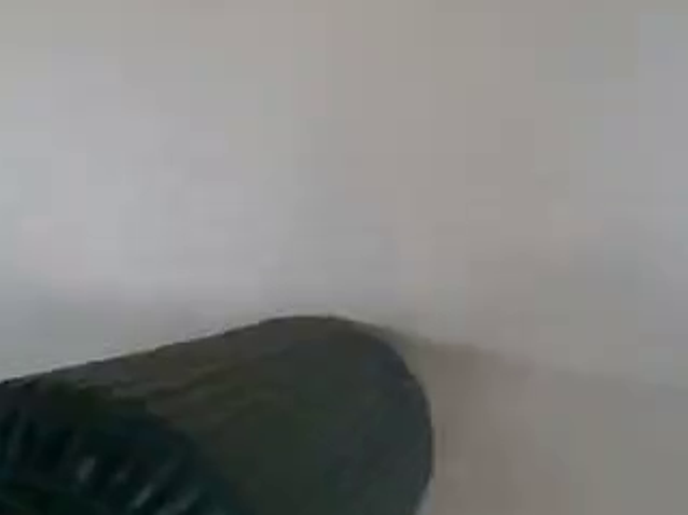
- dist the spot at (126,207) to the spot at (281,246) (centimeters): 6.9
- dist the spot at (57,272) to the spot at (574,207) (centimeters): 21.0
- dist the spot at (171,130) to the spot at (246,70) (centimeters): 3.9
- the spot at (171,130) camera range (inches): 13.3
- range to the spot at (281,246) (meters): 0.325
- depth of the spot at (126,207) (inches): 13.5
